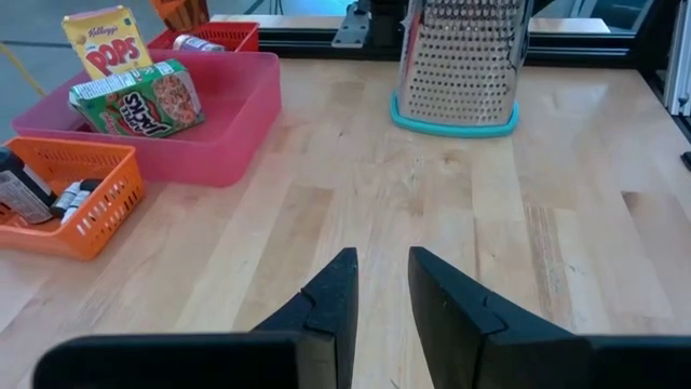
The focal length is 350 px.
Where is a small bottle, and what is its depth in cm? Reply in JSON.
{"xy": [27, 195], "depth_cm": 33.2}
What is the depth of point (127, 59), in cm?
43.6
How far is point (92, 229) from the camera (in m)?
0.31
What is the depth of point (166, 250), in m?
0.33
